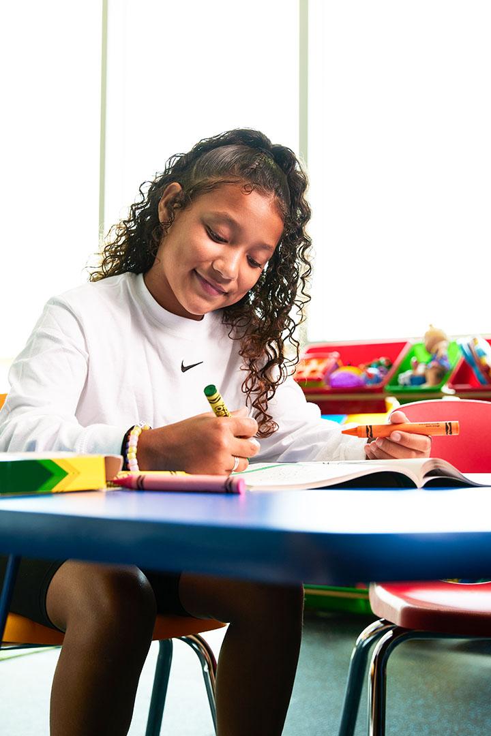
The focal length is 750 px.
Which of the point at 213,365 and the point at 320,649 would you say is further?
the point at 320,649

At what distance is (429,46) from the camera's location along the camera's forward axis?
329 centimetres

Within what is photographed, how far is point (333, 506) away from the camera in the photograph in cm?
45

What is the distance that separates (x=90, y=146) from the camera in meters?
4.55

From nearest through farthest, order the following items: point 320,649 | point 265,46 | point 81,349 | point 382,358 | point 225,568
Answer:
point 225,568, point 81,349, point 320,649, point 382,358, point 265,46

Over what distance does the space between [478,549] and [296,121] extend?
359 cm

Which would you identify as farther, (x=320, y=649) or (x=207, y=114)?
(x=207, y=114)

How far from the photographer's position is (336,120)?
141 inches

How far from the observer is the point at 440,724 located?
1631mm

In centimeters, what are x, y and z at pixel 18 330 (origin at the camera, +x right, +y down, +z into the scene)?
(-133, -22, 440)

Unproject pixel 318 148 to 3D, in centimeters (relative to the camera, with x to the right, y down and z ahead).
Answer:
(35, -106, 362)

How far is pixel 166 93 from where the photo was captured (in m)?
4.32

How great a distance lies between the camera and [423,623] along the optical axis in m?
0.96

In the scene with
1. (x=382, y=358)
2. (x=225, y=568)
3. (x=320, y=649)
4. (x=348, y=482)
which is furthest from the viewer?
(x=382, y=358)

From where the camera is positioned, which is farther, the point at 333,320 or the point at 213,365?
the point at 333,320

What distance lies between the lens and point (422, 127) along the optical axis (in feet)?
10.8

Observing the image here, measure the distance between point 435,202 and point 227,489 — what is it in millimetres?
2888

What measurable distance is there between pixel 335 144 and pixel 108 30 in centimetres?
186

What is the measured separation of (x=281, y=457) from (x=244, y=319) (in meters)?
0.28

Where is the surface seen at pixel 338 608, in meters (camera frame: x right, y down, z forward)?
(0.32, 0.83, 2.58)

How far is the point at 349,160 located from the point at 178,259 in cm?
247

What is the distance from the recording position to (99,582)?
0.75m

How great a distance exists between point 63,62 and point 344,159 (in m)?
2.06
